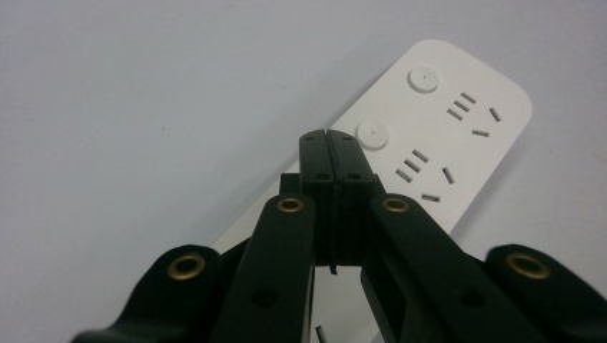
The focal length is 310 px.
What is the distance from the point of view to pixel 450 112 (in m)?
0.151

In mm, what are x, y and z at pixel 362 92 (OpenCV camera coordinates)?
(36, -49, 190)

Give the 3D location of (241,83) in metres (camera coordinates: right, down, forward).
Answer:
(-0.039, -0.055, 0.192)

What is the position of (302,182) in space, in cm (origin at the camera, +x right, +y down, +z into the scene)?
(0.0, 0.3, 8.6)

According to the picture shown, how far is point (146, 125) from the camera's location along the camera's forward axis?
18.0 cm

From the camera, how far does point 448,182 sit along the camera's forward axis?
13.7cm

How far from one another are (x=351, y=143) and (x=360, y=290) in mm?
57

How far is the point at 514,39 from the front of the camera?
0.210 m

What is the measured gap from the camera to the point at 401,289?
6.1 centimetres

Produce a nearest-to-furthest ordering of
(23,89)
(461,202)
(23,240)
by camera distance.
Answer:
(461,202)
(23,240)
(23,89)

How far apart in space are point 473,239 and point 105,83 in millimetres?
230

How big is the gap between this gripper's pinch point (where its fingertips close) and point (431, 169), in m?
0.061

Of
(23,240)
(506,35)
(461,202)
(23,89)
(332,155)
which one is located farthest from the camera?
(506,35)

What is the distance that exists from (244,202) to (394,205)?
0.098m

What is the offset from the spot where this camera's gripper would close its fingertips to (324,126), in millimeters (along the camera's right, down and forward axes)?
(7, -21, 72)

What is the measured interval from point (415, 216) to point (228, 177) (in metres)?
0.115

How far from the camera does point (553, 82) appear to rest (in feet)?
0.643

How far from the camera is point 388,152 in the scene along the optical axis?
143 mm

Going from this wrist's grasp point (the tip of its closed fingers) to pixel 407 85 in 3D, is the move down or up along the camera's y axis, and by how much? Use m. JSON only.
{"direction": "up", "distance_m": 0.039}

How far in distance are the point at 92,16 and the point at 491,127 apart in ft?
0.862

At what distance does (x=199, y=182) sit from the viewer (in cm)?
16.6

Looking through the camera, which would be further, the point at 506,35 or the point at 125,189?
the point at 506,35

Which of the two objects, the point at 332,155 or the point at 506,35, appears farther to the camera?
the point at 506,35

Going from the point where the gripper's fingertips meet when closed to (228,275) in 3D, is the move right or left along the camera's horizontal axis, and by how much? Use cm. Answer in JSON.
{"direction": "left", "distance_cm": 2.1}

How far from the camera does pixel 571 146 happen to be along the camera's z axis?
0.583 ft

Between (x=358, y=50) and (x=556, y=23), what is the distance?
5.65 inches

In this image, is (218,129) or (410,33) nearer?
(218,129)
